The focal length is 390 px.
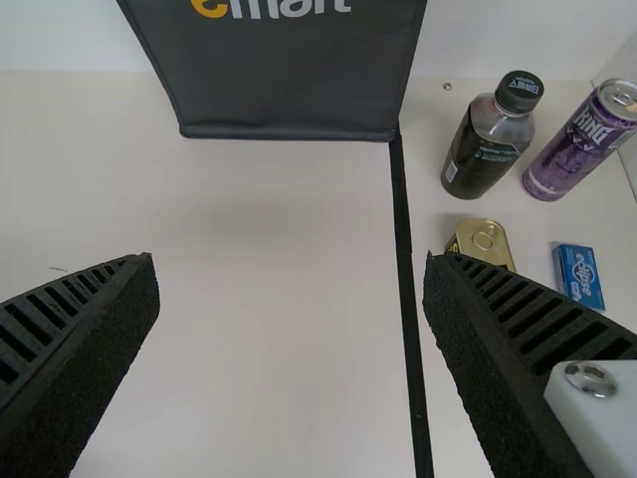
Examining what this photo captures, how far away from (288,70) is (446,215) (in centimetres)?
25.9

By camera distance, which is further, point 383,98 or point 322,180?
point 322,180

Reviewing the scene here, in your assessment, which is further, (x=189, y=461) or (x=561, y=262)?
(x=561, y=262)

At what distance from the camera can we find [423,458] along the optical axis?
1.253ft

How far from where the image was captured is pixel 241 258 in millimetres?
467

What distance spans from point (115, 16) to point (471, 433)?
0.659 meters

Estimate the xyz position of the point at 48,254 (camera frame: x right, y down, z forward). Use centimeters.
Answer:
(-32.6, 1.9, 46.5)

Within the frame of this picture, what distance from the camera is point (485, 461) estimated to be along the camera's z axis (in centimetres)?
38.3

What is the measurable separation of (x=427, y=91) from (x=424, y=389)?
0.421m

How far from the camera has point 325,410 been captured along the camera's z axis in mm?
399

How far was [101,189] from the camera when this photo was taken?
0.503m

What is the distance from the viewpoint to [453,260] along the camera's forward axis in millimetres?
104

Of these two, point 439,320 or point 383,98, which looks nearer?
point 439,320

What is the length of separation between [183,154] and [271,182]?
0.128 meters

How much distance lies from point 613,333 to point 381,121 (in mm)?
473

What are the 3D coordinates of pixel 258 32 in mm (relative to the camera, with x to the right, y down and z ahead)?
(-62, -209, 393)

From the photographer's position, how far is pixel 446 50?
55.7 cm

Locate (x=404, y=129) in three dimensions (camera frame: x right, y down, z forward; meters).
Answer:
(0.120, -0.154, 0.552)

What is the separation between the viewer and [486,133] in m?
0.400

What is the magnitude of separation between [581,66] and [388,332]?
50.3 cm

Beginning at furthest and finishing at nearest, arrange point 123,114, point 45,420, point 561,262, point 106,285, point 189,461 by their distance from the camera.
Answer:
point 123,114
point 561,262
point 189,461
point 106,285
point 45,420

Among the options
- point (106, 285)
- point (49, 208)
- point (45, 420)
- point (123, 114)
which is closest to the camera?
point (45, 420)

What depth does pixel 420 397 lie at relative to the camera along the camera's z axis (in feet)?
1.330
